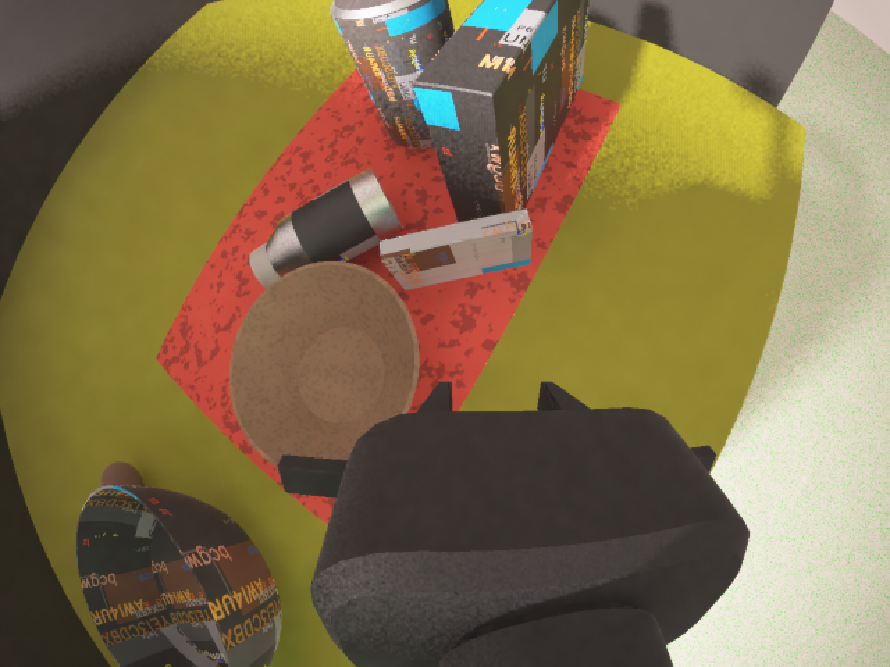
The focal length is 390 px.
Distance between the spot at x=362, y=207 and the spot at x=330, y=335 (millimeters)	80 mm
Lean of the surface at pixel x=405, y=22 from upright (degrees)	0 degrees
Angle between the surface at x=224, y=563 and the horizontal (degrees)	85 degrees
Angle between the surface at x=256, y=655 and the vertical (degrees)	6 degrees
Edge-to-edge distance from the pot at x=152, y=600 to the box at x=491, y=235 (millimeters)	183 mm
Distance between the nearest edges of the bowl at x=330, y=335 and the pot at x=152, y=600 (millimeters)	61 mm
